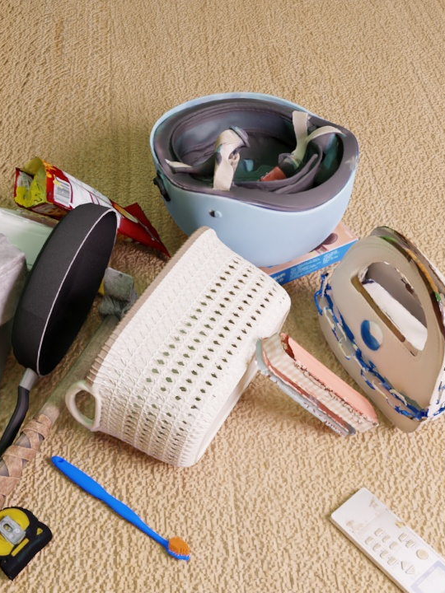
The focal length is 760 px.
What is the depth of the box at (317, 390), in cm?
76.1
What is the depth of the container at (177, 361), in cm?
80.5
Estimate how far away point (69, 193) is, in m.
0.939
